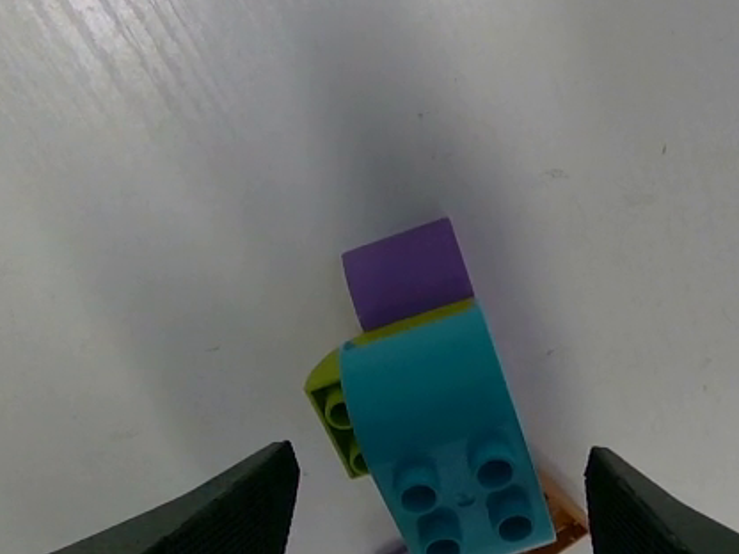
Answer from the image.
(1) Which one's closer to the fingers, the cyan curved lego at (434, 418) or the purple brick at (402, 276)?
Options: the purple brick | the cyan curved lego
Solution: the cyan curved lego
